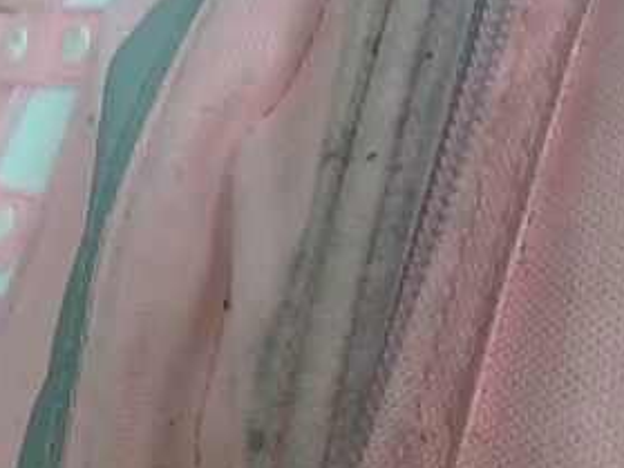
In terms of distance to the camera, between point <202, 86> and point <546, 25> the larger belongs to point <202, 86>.
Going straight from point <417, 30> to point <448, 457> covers 1.9 inches.
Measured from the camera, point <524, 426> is 3.5 inches away.
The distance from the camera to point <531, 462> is 3.4 inches.
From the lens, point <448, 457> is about 3.5 inches away.
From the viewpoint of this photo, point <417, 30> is 4.0 inches away.
